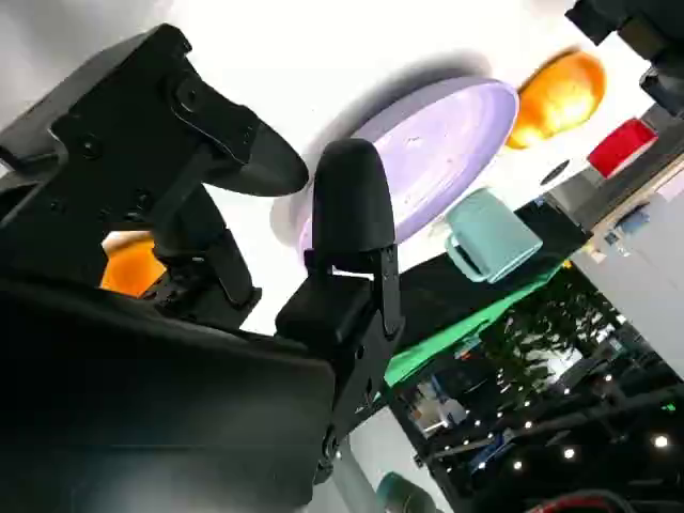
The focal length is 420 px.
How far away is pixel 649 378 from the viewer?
143.88 inches

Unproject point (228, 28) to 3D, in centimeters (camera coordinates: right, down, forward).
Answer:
(-4.2, -8.6, 15.3)

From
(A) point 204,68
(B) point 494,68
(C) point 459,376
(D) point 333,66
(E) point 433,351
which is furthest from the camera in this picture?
(C) point 459,376

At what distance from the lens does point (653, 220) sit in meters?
2.022

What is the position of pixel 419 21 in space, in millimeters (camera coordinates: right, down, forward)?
(38, -120, 208)

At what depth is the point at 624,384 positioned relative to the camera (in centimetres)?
377.0

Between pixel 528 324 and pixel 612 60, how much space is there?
408.1cm

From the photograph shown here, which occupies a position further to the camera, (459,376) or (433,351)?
(459,376)

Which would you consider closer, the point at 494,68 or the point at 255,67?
the point at 255,67

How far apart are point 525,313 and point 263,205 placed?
14.157 feet

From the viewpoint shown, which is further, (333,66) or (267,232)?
(267,232)

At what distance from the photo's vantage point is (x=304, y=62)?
187 mm

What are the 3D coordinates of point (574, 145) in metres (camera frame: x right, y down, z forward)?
(0.334, -0.166, 0.599)

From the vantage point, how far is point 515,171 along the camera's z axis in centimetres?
53.1

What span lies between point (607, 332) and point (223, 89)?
444.6 centimetres

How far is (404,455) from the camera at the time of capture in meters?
1.701

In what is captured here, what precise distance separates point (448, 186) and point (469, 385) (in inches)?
141.50

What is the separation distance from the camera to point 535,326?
13.337 ft

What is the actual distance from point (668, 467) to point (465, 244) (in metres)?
4.105

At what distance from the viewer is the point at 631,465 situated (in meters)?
3.496

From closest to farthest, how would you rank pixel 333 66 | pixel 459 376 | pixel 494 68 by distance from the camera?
pixel 333 66 < pixel 494 68 < pixel 459 376

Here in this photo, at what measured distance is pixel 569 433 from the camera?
3.919m

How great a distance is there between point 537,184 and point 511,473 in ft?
14.156
